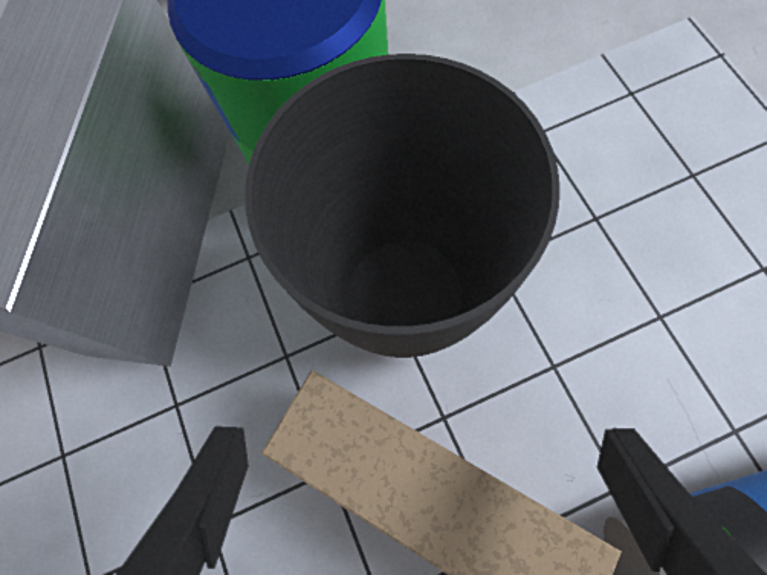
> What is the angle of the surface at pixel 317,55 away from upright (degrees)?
45
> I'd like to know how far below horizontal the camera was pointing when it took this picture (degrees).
72
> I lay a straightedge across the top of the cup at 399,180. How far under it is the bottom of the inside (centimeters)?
11
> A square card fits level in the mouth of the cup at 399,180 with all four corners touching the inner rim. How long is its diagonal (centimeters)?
8
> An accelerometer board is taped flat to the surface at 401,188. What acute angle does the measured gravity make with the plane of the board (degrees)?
10
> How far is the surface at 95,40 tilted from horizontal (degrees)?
1
